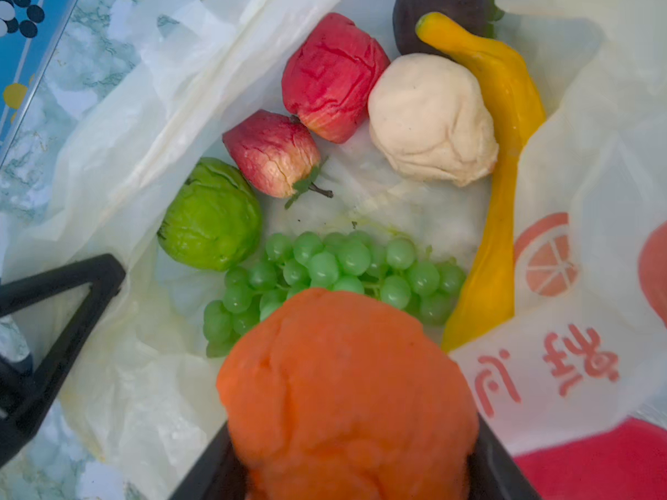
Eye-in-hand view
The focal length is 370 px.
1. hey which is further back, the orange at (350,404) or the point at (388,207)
The point at (388,207), it's more distant.
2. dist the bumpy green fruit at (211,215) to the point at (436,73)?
Somewhere around 0.154 m.
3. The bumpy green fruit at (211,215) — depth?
It's 0.233 m away.
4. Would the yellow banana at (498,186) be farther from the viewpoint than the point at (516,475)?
yes
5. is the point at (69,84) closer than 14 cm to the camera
no
